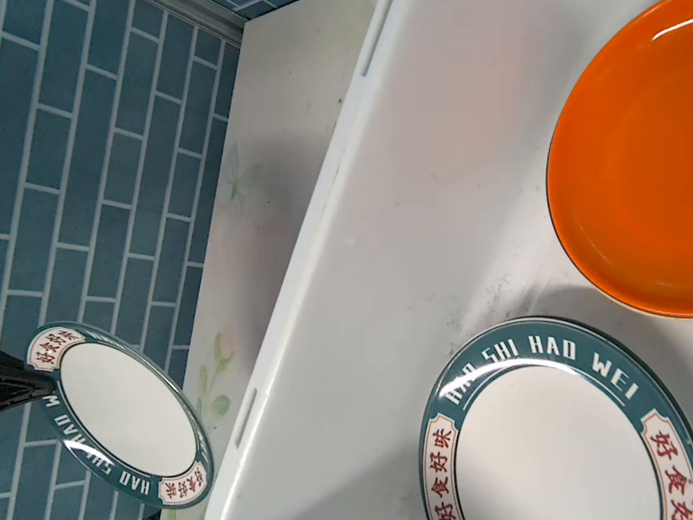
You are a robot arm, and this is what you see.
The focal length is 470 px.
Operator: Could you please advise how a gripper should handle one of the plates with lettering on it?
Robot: Please hold it gently but securely by the rim, and set it down slowly so that it doesn't chip or knock against the other dishes.
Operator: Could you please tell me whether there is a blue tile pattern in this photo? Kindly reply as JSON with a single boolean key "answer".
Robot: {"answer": true}
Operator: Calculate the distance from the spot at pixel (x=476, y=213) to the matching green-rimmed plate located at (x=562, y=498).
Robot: About 0.173 m
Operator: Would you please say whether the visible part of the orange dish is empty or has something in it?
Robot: The visible part of the orange dish is empty.
